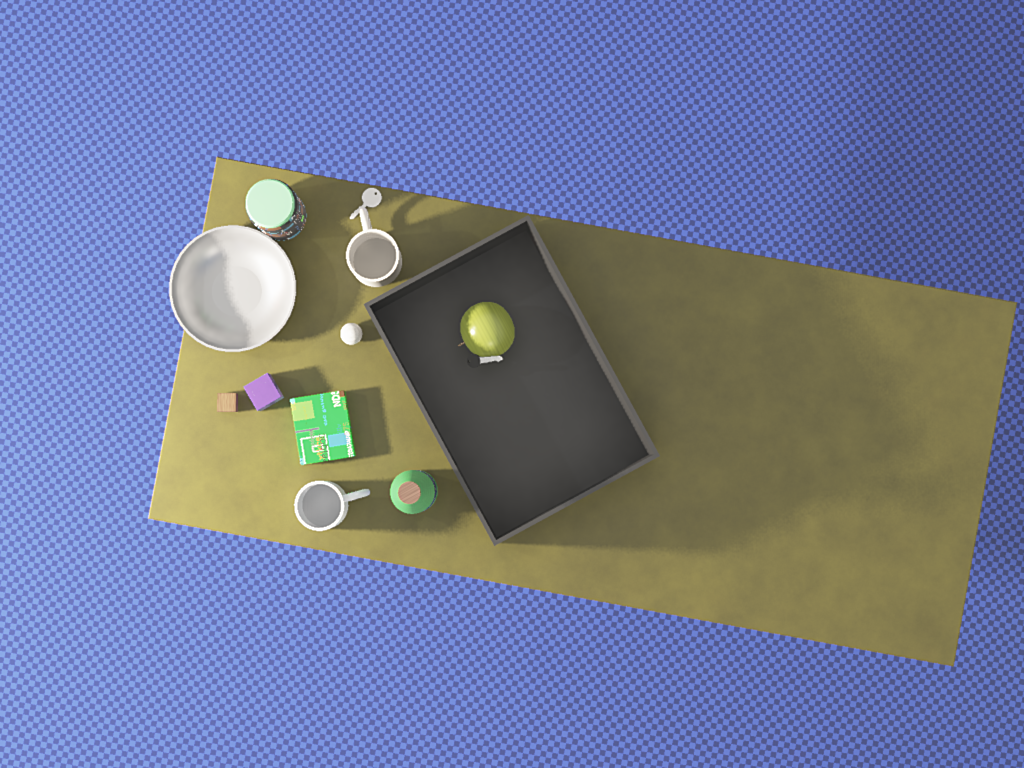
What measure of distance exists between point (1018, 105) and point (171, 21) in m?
1.555

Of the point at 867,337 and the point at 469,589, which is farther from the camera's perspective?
the point at 469,589

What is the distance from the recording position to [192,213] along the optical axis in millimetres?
3855

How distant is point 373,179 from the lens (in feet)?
12.654

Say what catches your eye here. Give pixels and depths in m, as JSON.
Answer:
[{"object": "key", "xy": [368, 200], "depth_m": 3.050}, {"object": "mug", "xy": [324, 504], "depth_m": 3.033}]

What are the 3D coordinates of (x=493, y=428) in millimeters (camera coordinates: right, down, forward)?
(-27, 64, 3038)

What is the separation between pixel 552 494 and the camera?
303.4 cm

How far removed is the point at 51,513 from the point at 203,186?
0.654 m

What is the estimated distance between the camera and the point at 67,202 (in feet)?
12.649

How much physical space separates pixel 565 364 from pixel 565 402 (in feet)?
0.179

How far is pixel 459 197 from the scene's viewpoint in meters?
3.855

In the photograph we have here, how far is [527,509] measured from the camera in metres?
3.033

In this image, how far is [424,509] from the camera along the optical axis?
289.7 centimetres

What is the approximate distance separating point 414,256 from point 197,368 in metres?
0.351

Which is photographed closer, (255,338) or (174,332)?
(255,338)

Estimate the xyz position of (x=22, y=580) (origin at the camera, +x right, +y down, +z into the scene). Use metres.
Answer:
(-0.886, 0.356, 3.828)

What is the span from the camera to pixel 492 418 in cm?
303.8
